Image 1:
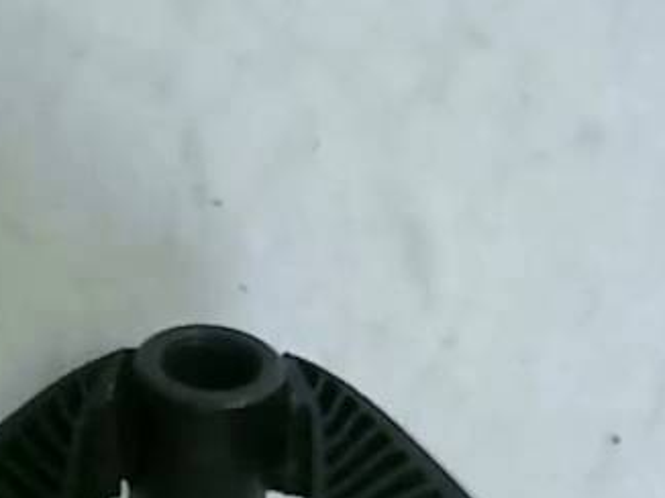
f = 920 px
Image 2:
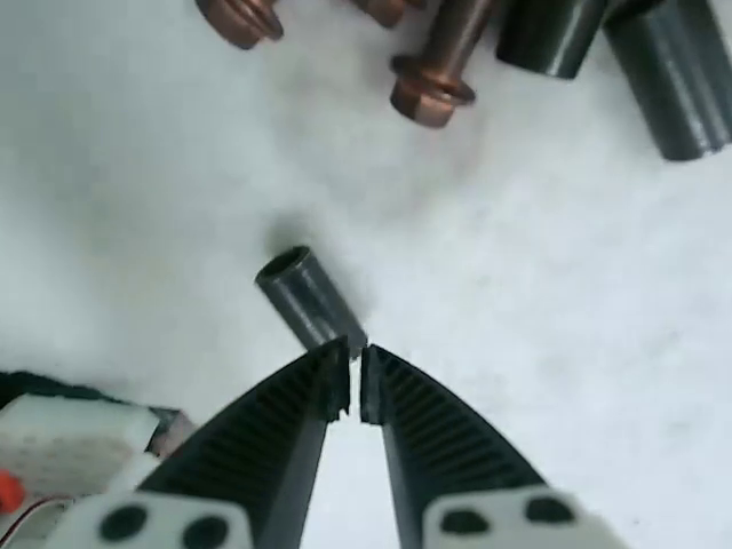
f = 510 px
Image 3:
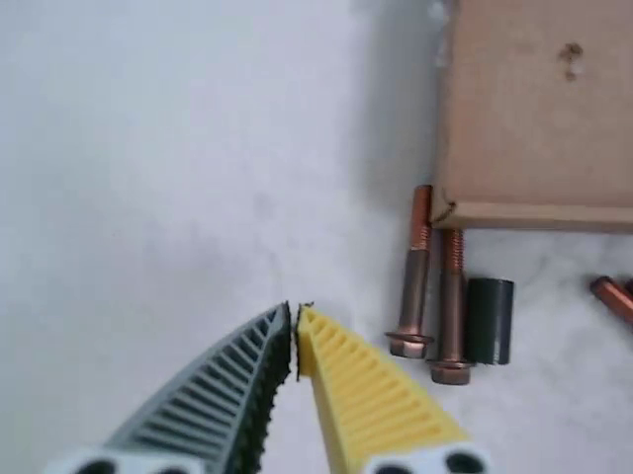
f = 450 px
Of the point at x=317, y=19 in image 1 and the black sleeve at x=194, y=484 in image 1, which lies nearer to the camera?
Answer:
Should be the black sleeve at x=194, y=484 in image 1.
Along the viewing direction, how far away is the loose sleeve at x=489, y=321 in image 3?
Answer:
18.1cm, roughly.
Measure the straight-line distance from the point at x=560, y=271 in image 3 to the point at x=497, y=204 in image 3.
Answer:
Looks like 6.2cm.
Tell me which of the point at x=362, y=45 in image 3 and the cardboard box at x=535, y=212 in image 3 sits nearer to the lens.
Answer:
The cardboard box at x=535, y=212 in image 3 is closer.
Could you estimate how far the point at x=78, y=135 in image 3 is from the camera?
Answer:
I'd say 23.4cm.
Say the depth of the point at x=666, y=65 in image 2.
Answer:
10.7cm, roughly.
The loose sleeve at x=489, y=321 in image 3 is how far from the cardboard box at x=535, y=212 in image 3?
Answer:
About 5.0cm, straight-line.
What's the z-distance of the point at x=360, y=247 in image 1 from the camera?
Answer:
It's about 16.2cm away.
